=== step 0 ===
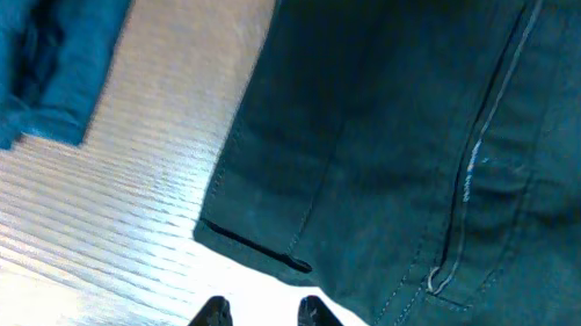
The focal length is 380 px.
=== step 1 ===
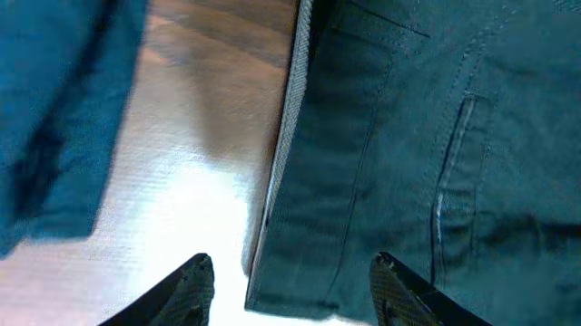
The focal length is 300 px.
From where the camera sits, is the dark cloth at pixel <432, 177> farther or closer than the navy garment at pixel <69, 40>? Farther.
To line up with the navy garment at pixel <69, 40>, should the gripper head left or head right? Left.
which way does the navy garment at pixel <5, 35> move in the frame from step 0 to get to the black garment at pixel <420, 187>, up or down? Down.
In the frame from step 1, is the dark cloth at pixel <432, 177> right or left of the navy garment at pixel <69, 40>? Right.
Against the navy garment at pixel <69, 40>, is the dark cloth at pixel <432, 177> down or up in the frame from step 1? Down.
